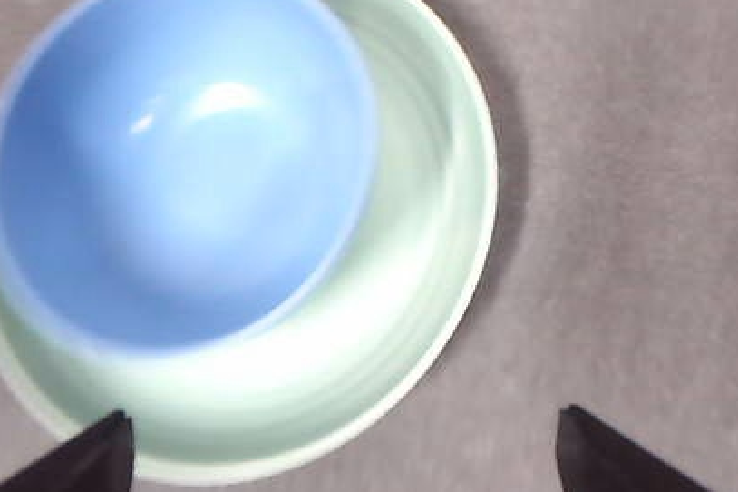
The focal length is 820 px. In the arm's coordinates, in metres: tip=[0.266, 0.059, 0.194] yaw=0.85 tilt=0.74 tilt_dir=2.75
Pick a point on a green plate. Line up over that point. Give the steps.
Green plate: pixel (247, 409)
Going straight down, the gripper lands at: (484, 480)
Offset right in the picture ≈ -0.084 m
Offset up in the picture ≈ 0.025 m
Picture right, in the arm's axes = (cos(yaw), sin(yaw)) = (cos(0.85), sin(0.85)) = (0.660, 0.751)
Picture up, in the arm's axes = (-sin(yaw), cos(yaw)) = (-0.751, 0.660)
Move = offset right · picture right + offset up · picture up = -0.084 · (0.660, 0.751) + 0.025 · (-0.751, 0.660) = (-0.074, -0.047) m
Goal = tip + move = (0.266, 0.059) + (-0.074, -0.047) = (0.192, 0.012) m
Distance to move = √((-0.074)² + (-0.047)²) = 0.088 m
Already lined up (within 0.02 m)? 0.088 ≥ 0.02, so no
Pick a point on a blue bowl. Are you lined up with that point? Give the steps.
Blue bowl: pixel (187, 127)
Going straight down, the gripper lands at: (484, 480)
Offset right in the picture ≈ -0.113 m
Offset up in the picture ≈ 0.139 m
Picture right, in the arm's axes = (cos(yaw), sin(yaw)) = (cos(0.85), sin(0.85)) = (0.660, 0.751)
Picture up, in the arm's axes = (-sin(yaw), cos(yaw)) = (-0.751, 0.660)
Move = offset right · picture right + offset up · picture up = -0.113 · (0.660, 0.751) + 0.139 · (-0.751, 0.660) = (-0.179, 0.007) m
Goal = tip + move = (0.266, 0.059) + (-0.179, 0.007) = (0.087, 0.066) m
Distance to move = √((-0.179)² + 0.007²) = 0.179 m
Lined up (within 0.02 m)? 0.179 ≥ 0.02, so no
